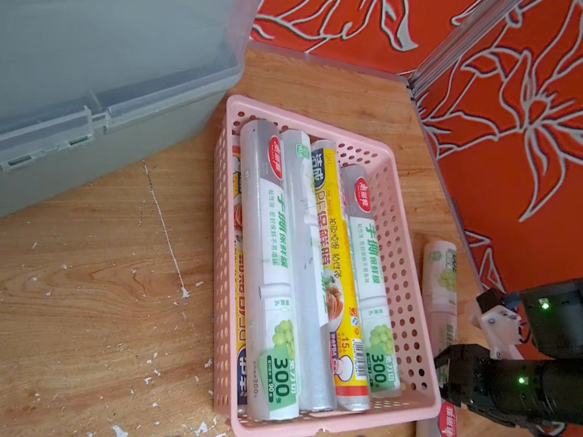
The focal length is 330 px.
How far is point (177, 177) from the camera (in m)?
0.40
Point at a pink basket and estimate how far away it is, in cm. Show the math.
Pixel: (418, 404)
Edges: (289, 112), (330, 431)
Size in the image = sqrt((330 - 289)^2 + (431 - 112)^2) = 322 px
Physical size ≈ 33.7 cm
Depth = focal length * physical size / size in the image = 330 * 33.7 / 322 = 34.5 cm
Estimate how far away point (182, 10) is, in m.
0.25
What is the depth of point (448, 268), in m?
0.52
